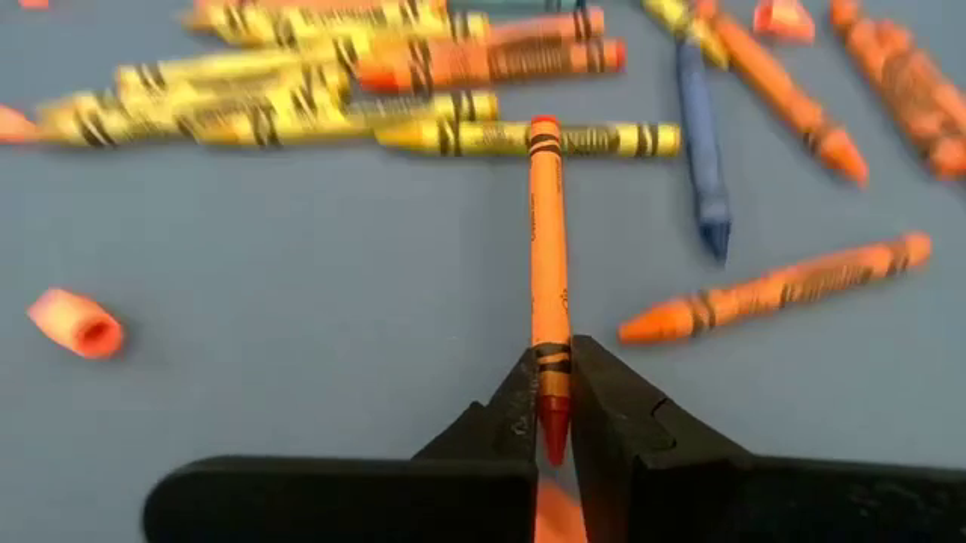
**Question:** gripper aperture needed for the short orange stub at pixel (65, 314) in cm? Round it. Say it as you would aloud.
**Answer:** One centimetre

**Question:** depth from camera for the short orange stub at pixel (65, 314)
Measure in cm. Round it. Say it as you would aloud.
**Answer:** Eleven centimetres

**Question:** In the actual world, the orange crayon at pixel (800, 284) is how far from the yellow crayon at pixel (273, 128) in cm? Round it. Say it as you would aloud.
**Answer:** Fifteen centimetres

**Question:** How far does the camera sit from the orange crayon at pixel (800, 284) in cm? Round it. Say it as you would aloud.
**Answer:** Thirteen centimetres

